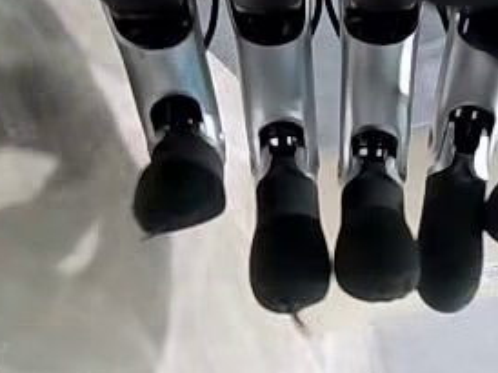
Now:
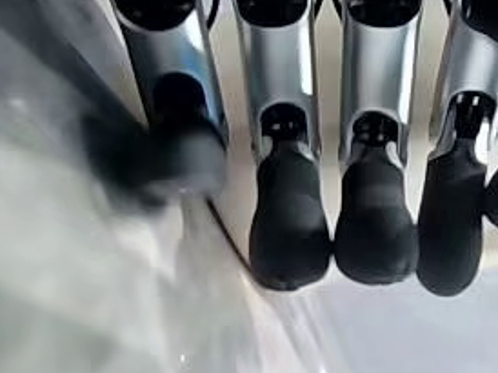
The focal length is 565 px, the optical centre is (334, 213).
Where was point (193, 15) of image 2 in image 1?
on the gripper
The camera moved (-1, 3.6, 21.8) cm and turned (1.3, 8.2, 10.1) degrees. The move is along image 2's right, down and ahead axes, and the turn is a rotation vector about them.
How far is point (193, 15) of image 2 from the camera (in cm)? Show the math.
Match in image 1: it moves with the camera, so can't triangulate
Depth by eye ≈ 10.6 cm
